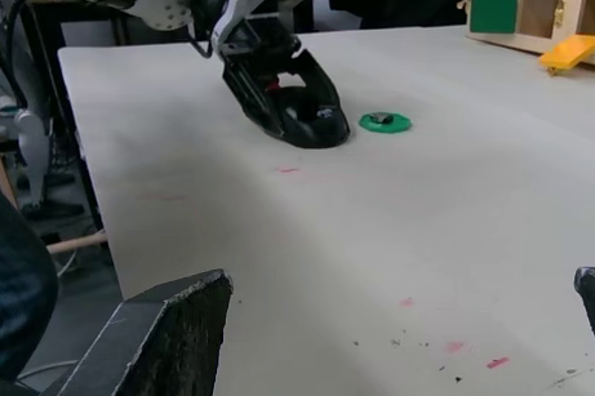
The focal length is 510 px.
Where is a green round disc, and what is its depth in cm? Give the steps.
Location: (374, 121)
Opposite edges: (359, 123), (411, 123)
Span in pixels = 411 - 359 = 52 px
Physical span ≈ 4.9 cm
Depth = focal length × physical span / span in pixels = 510 × 4.9 / 52 = 48.1 cm
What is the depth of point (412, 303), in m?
0.249
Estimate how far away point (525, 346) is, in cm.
22.6
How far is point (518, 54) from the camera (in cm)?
77.5
